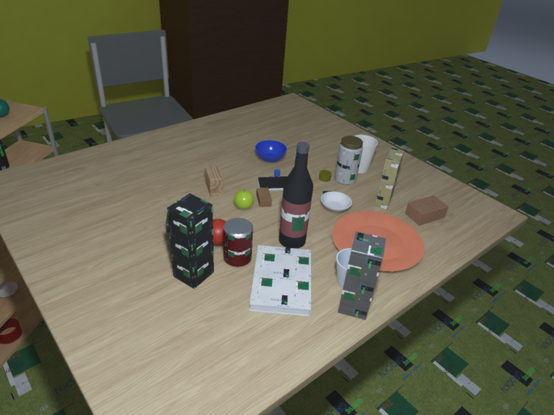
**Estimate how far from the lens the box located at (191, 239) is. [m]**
The camera is 1.01 meters from the box located at (191, 239).

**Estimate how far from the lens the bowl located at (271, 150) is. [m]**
The camera is 1.65 meters from the bowl located at (271, 150).

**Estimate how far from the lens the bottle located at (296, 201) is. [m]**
The camera is 1.16 meters from the bottle located at (296, 201).

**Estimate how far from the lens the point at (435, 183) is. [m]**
The camera is 1.57 meters from the point at (435, 183).

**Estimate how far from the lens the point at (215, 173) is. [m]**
The camera is 1.41 meters from the point at (215, 173).

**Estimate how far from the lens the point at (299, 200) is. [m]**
The camera is 1.15 meters from the point at (299, 200).

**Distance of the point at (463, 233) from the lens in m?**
Looks like 1.36 meters.

